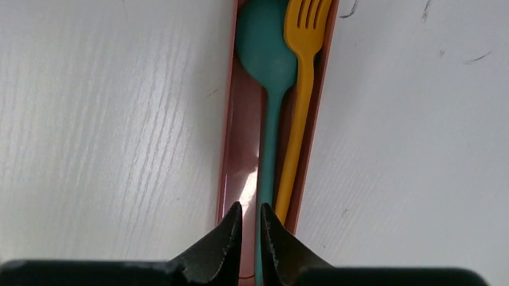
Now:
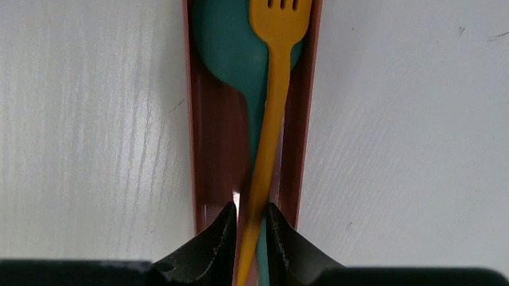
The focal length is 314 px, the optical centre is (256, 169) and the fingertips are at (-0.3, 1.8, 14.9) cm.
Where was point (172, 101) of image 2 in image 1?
[207, 88]
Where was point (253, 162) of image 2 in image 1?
[274, 150]
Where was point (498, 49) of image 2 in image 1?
[471, 72]
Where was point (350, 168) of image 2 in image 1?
[348, 160]
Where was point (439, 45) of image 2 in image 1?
[424, 64]
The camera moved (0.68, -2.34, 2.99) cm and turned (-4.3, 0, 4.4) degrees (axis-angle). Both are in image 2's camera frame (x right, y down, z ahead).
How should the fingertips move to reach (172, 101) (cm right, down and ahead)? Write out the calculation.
Match in image 1: (207, 88)
Lens distortion: small
With the camera's turn undone = (207, 88) rotated by (4.3, 0, -4.4) degrees = (199, 66)
Disparity in y = 66 - 101 = -35 px
Pixels from centre = 66 - 169 = -103 px
Depth = (focal length * move down - pixels from centre * move ahead) / disparity = (314 * (-2.34) - (-103) * 2.99) / (-35) = (-734.76 - (-307.97)) / (-35) = -426.79 / (-35) = 12.2 cm
Right of the camera = (x - centre x) * depth / focal length = (172 - 256) * 12.2 / 314 = -3.3 cm
Down from the camera = (y - centre y) * depth / focal length = (101 - 169) * 12.2 / 314 = -2.6 cm
Offset = (right, down, depth) - fingertips = (-3.3, -2.6, 12.2) - (-0.3, 1.8, 14.9) = (-3.0, -4.4, -2.7) cm
Would the fingertips close on that exact spot? no
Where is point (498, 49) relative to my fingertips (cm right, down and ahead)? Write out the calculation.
Match in image 1: (471, 72)
Lens distortion: small
With the camera's turn undone = (471, 72) rotated by (4.3, 0, -4.4) degrees = (468, 29)
Disparity in x = 468 - 498 = -30 px
Pixels from centre = 468 - 256 = 212 px
Depth = (focal length * move right - pixels from centre * move ahead) / disparity = (314 * 0.68 - 212 * 2.99) / (-30) = (213.52 - 633.88) / (-30) = -420.36 / (-30) = 14.0 cm
Right of the camera = (x - centre x) * depth / focal length = (498 - 256) * 14.0 / 314 = 10.8 cm
Down from the camera = (y - centre y) * depth / focal length = (49 - 169) * 14.0 / 314 = -5.4 cm
Offset = (right, down, depth) - fingertips = (10.8, -5.4, 14.0) - (-0.3, 1.8, 14.9) = (11.1, -7.2, -0.9) cm
Would the fingertips close on that exact spot? no
